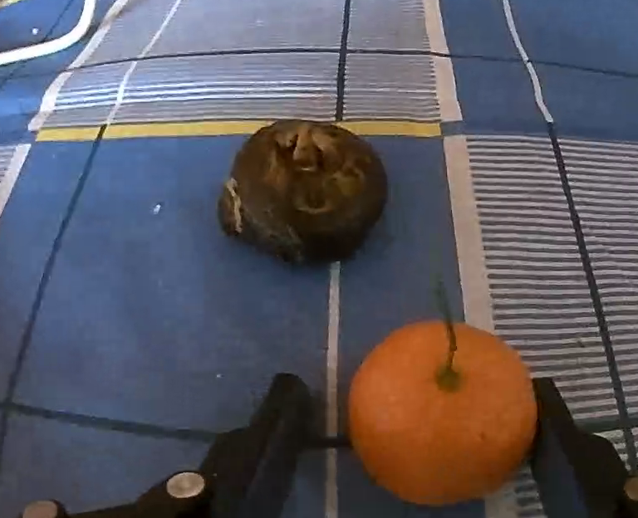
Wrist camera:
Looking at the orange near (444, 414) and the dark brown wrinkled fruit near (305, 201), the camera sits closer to the orange.
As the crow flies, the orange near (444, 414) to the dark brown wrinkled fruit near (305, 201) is seven centimetres.
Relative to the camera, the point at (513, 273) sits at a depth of fourteen centimetres.
